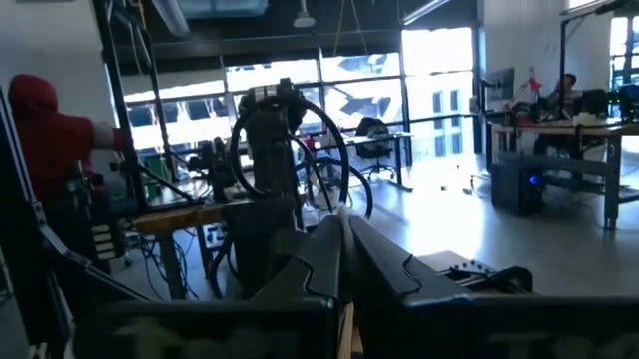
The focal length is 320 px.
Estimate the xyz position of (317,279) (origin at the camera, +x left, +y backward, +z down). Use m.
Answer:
(0.000, -0.065, 0.020)

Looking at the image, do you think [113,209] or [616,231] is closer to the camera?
[113,209]

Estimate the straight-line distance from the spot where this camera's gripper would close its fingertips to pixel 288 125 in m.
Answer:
0.33

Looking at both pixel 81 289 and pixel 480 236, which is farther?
pixel 480 236

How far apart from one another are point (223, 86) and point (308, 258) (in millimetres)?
4593

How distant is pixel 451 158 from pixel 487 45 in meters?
1.56

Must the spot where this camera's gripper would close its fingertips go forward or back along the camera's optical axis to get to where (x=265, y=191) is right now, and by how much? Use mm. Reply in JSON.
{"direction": "forward", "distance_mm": 261}

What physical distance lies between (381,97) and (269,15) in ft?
6.24

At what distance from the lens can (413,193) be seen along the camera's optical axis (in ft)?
13.88

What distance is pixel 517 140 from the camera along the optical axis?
354.7 cm

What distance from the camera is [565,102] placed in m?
3.27

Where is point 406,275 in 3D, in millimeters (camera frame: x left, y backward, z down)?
(-18, -66, 20)

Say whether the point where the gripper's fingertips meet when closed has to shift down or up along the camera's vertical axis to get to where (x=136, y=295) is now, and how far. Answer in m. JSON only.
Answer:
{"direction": "down", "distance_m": 0.152}

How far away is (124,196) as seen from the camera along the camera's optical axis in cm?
163.6

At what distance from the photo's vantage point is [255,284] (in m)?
0.28

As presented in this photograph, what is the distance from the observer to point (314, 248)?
0.08 meters

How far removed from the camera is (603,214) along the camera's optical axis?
9.405 feet

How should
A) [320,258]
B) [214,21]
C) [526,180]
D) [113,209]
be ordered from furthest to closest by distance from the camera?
[214,21] > [526,180] > [113,209] > [320,258]

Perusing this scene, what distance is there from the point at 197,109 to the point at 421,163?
3.26 m

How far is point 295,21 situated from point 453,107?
262.7 centimetres

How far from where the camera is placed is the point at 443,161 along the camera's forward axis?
184.20 inches

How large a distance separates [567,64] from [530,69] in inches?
14.59

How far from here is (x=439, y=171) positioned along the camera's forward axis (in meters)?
4.62

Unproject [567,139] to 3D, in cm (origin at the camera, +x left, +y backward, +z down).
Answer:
(-240.9, -310.2, -36.5)

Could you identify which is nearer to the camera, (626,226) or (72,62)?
(626,226)

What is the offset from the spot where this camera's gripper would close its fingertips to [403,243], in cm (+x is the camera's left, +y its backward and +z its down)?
(-73.3, -269.5, 55.7)

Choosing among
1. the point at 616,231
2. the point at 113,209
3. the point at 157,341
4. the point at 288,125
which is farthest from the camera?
the point at 616,231
